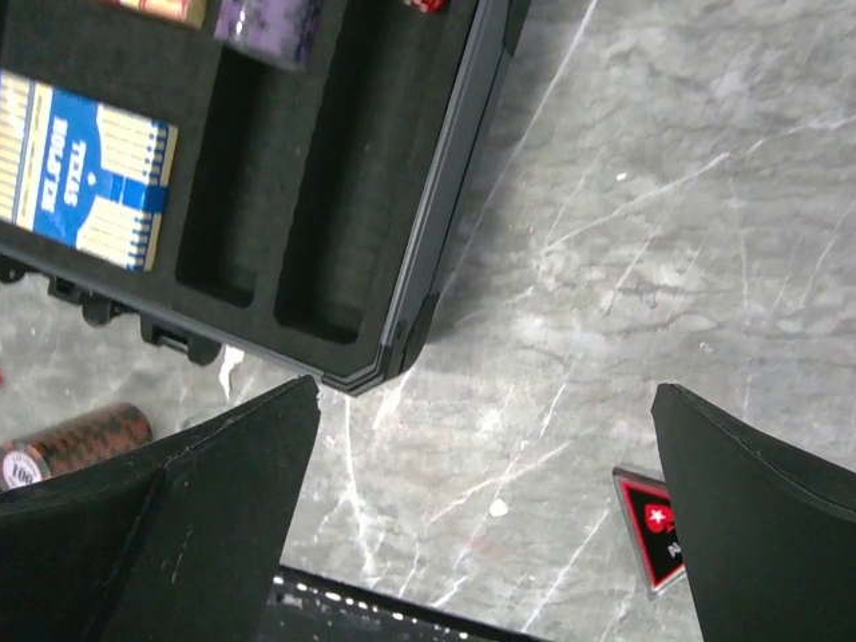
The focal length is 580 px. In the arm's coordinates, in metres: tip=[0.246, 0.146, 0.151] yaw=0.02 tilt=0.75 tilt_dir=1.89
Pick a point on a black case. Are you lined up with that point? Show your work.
Black case: at (327, 150)
Where the gripper would land if lowered straight down: (572, 312)
Gap right in the picture ≈ -0.098 m
Gap up in the picture ≈ 0.074 m
Picture right, in the arm's axes = (cos(yaw), sin(yaw)) = (cos(0.02), sin(0.02)) = (1.000, 0.020)
Picture up, in the arm's axes = (-sin(yaw), cos(yaw)) = (-0.020, 1.000)
Move = gap right × picture right + gap up × picture up = -0.098 × (1.000, 0.020) + 0.074 × (-0.020, 1.000) = (-0.099, 0.072) m
New position = tip + move = (0.246, 0.146) + (-0.099, 0.072) = (0.147, 0.218) m
Distance to move = √((-0.099)² + 0.072²) = 0.122 m
Lined up (within 0.02 m)? 0.122 ≥ 0.02, so no
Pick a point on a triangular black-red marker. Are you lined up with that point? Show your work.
Triangular black-red marker: at (646, 507)
Where the gripper would land if lowered straight down: (572, 312)
Gap right in the picture ≈ 0.039 m
Gap up in the picture ≈ -0.094 m
Picture right, in the arm's axes = (cos(yaw), sin(yaw)) = (cos(0.02), sin(0.02)) = (1.000, 0.020)
Picture up, in the arm's axes = (-sin(yaw), cos(yaw)) = (-0.020, 1.000)
Move = gap right × picture right + gap up × picture up = 0.039 × (1.000, 0.020) + (-0.094) × (-0.020, 1.000) = (0.041, -0.093) m
New position = tip + move = (0.246, 0.146) + (0.041, -0.093) = (0.287, 0.053) m
Distance to move = √(0.041² + (-0.093)²) = 0.102 m
Lined up (within 0.02 m)? 0.102 ≥ 0.02, so no
